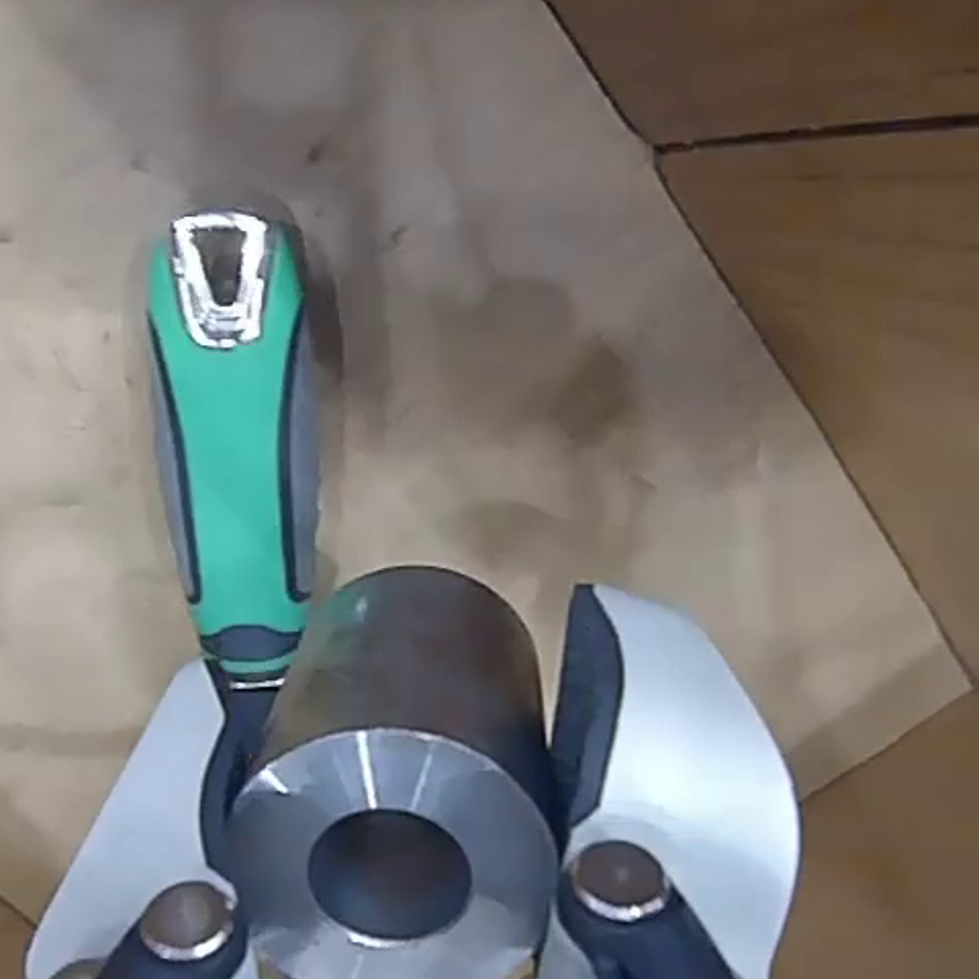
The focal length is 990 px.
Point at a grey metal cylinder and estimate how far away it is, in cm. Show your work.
Position in the image: (393, 851)
Endpoints: (244, 785), (550, 785)
Size in pixels = 550 − 244 = 306 px
Real size ≈ 3.2 cm
Depth = focal length × real size ÷ size in pixels = 990 × 3.2 ÷ 306 = 10.4 cm
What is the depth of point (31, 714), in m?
0.231
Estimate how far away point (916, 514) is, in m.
0.188
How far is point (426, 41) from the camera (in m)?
0.173
